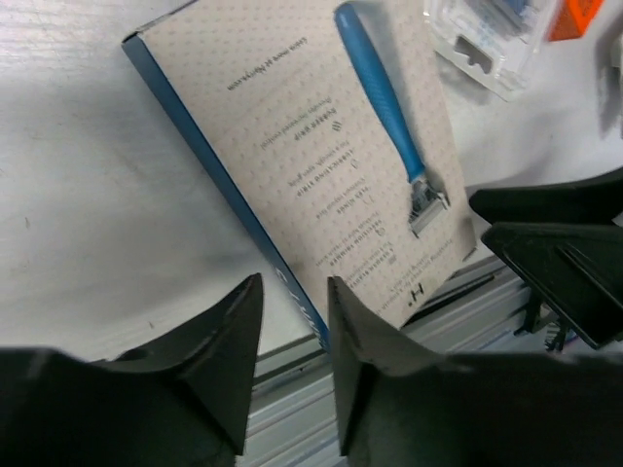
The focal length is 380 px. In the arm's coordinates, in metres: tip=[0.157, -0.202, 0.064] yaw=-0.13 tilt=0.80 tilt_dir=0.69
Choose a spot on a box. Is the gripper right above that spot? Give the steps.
Box: pixel (256, 82)
Spot straight below the gripper: (258, 256)
Error right in the picture ≈ -0.006 m
Error up in the picture ≈ 0.073 m
Picture right, in the arm's axes = (cos(yaw), sin(yaw)) = (cos(-0.13), sin(-0.13)) = (0.992, -0.130)
Picture up, in the arm's axes = (-sin(yaw), cos(yaw)) = (0.130, 0.992)
Move = error right · picture right + error up · picture up = -0.006 · (0.992, -0.130) + 0.073 · (0.130, 0.992) = (0.004, 0.073) m
Goal = tip + move = (0.157, -0.202) + (0.004, 0.073) = (0.161, -0.129) m
Length of the move = √(0.004² + 0.073²) = 0.073 m
Lined up (within 0.02 m)? 0.073 ≥ 0.02, so no
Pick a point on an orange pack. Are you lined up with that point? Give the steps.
Orange pack: pixel (576, 15)
Spot straight below the gripper: (258, 256)
Error right in the picture ≈ 0.223 m
Error up in the picture ≈ 0.121 m
Picture right, in the arm's axes = (cos(yaw), sin(yaw)) = (cos(-0.13), sin(-0.13)) = (0.992, -0.130)
Picture up, in the arm's axes = (-sin(yaw), cos(yaw)) = (0.130, 0.992)
Move = error right · picture right + error up · picture up = 0.223 · (0.992, -0.130) + 0.121 · (0.130, 0.992) = (0.237, 0.091) m
Goal = tip + move = (0.157, -0.202) + (0.237, 0.091) = (0.394, -0.111) m
Length of the move = √(0.237² + 0.091²) = 0.254 m
Lined up (within 0.02 m)? 0.254 ≥ 0.02, so no
